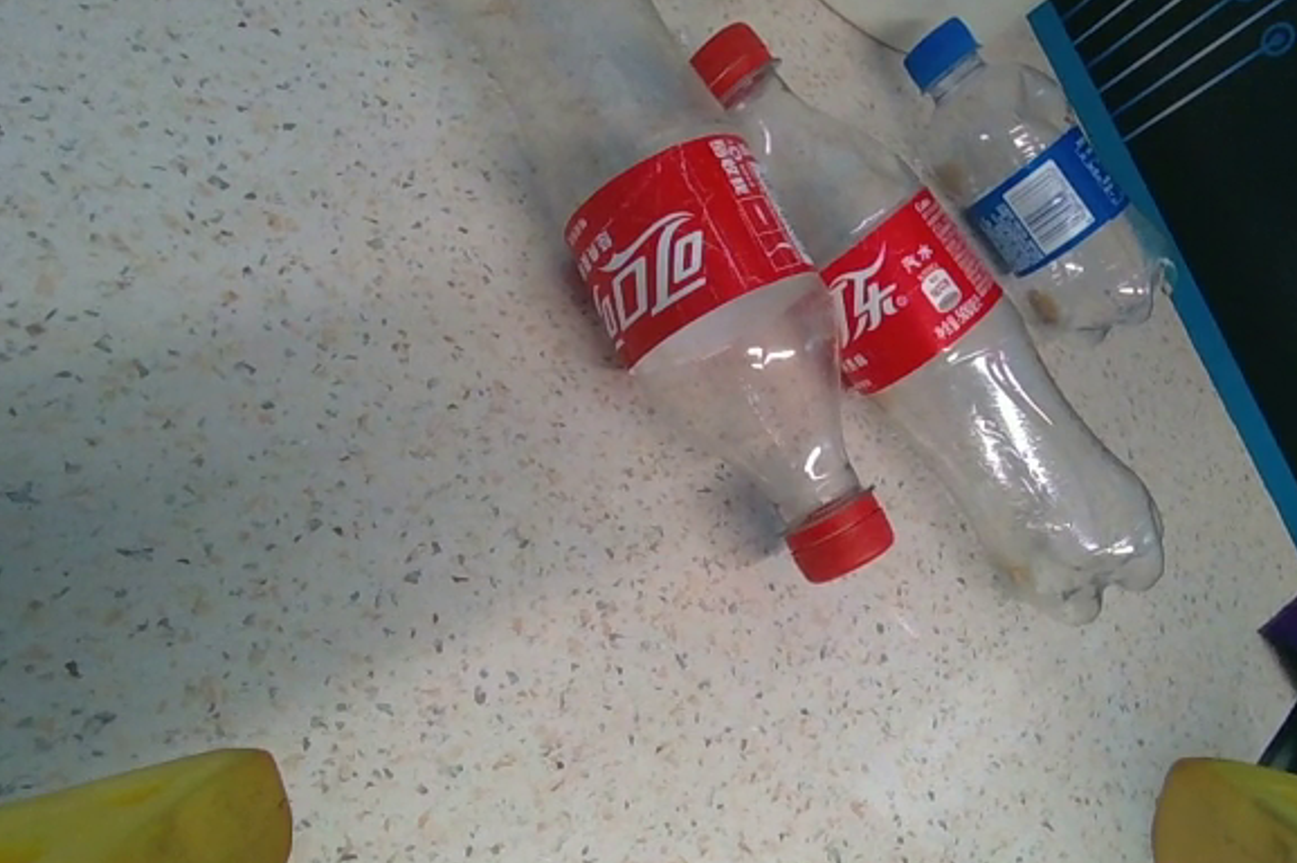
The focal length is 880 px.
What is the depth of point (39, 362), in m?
0.188
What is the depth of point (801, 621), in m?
0.283
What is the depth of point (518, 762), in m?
0.219
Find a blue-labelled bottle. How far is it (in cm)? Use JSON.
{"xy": [1008, 151], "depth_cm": 38.1}
